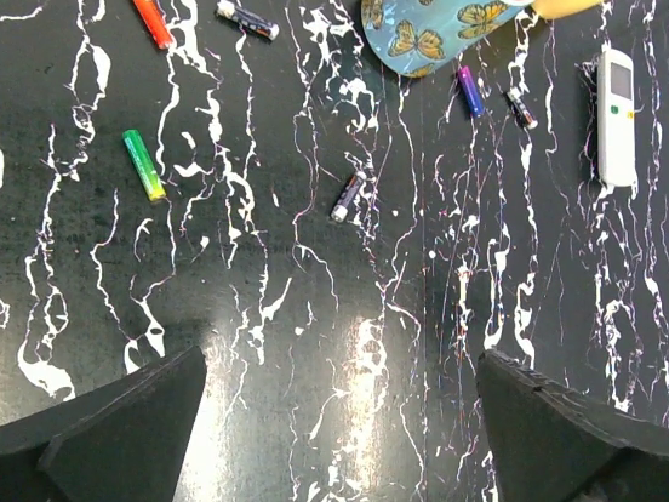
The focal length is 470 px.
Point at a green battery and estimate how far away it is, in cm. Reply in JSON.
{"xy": [141, 158], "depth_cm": 28.8}
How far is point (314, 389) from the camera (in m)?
0.347
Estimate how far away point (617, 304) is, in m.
0.520
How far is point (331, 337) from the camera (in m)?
0.355
